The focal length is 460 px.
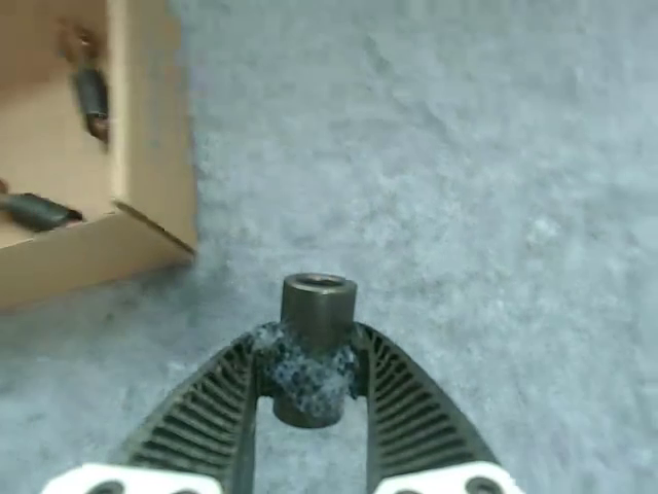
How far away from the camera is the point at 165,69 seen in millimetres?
229

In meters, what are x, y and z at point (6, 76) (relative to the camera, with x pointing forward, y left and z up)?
(0.283, 0.205, 0.104)

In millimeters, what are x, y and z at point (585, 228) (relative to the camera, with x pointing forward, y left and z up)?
(176, -92, 7)

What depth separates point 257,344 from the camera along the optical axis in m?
0.110

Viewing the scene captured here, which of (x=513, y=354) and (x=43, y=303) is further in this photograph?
(x=43, y=303)

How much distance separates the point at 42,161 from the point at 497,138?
241 millimetres

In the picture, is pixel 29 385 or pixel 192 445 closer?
pixel 192 445

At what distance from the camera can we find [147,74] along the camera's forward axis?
20.9 cm

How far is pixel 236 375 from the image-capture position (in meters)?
0.102

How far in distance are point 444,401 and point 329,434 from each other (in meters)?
0.093

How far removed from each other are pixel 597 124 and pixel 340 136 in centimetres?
10.8

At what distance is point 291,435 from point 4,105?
0.269 metres

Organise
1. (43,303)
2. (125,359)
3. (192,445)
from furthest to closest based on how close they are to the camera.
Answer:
(43,303) > (125,359) > (192,445)

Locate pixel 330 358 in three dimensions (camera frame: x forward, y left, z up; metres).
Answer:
(0.107, 0.002, -0.026)

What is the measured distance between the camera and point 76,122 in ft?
0.864

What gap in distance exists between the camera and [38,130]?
27.0 cm

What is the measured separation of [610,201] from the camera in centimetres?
17.7

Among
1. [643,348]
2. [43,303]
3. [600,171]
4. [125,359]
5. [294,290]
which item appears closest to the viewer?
[294,290]

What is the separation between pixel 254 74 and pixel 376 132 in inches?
3.10

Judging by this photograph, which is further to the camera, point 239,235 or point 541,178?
point 239,235

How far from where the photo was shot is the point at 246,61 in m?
0.248

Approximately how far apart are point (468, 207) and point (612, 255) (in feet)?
0.179

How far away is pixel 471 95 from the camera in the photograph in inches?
8.14
